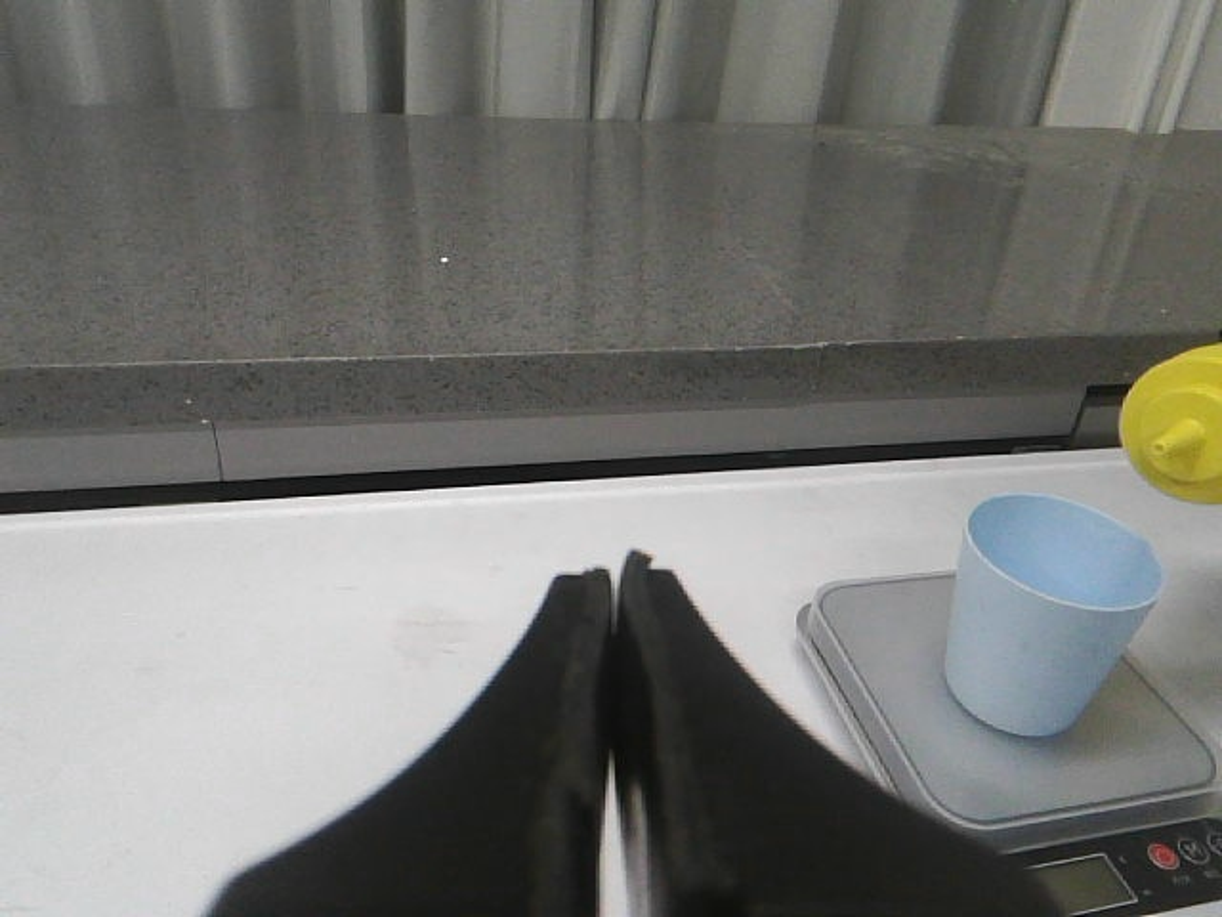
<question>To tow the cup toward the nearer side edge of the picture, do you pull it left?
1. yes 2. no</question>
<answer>2. no</answer>
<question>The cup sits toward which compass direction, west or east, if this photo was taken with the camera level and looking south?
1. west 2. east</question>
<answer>1. west</answer>
